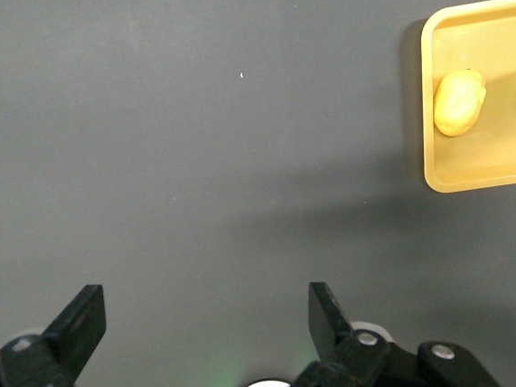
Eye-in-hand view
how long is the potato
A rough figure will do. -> 9 centimeters
